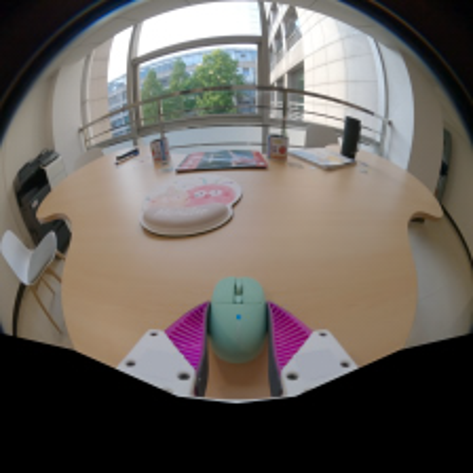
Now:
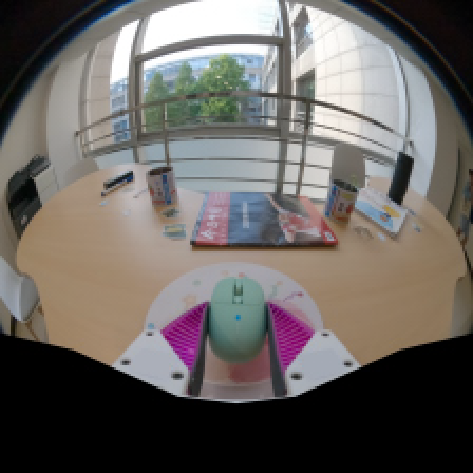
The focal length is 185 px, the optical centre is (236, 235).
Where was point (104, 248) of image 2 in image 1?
[121, 182]
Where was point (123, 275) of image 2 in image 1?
[134, 188]
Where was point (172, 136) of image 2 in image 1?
[167, 127]
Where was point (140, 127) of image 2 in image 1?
[139, 121]
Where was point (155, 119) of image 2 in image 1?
[151, 114]
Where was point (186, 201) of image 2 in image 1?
[176, 158]
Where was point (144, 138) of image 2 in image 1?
[143, 130]
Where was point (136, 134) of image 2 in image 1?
[135, 127]
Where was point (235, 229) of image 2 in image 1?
[203, 164]
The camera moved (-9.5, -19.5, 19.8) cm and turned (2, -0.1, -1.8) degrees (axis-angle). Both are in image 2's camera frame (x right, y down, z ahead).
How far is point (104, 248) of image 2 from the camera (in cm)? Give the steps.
Match in image 1: (121, 182)
Lens distortion: too large to triangulate
Depth: about 31.4 cm
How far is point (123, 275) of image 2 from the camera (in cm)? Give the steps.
Match in image 1: (134, 188)
Lens distortion: too large to triangulate
Depth: about 26.5 cm
